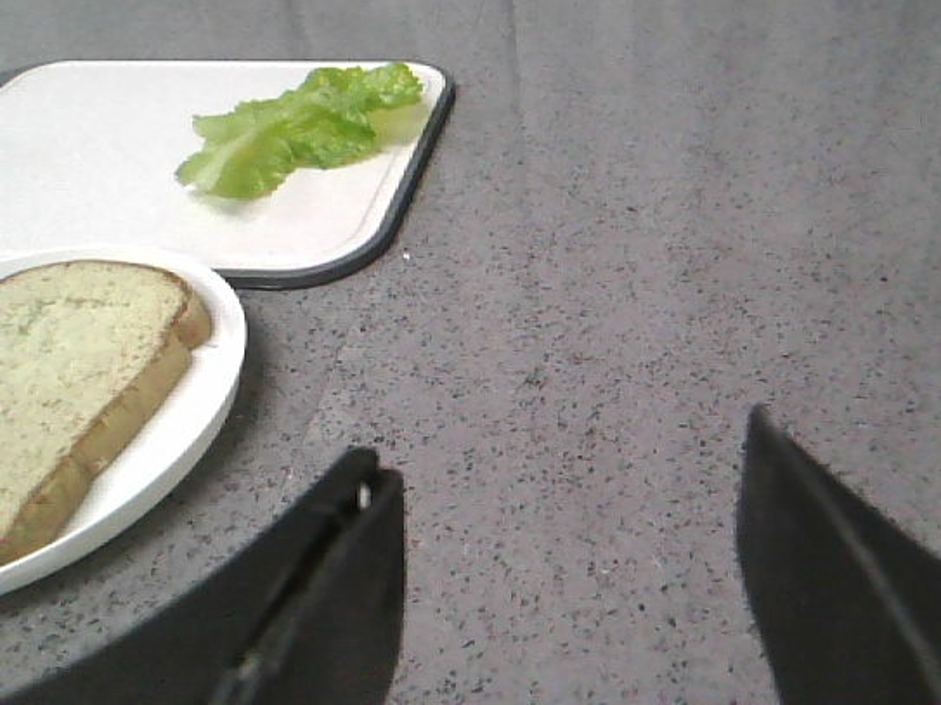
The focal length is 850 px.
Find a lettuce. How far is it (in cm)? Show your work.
Position in the image: (317, 125)
Opposite edges: (175, 174), (420, 84)
Size in the image = √((420 - 175)² + (174 - 84)²) = 261 px
Physical size ≈ 14.6 cm
Depth = focal length × physical size / size in the image = 850 × 14.6 / 261 = 47.5 cm
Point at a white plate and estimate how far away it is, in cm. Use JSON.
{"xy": [186, 423], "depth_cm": 32.0}
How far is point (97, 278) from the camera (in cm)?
37.4
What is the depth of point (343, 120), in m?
0.48
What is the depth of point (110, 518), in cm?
27.3
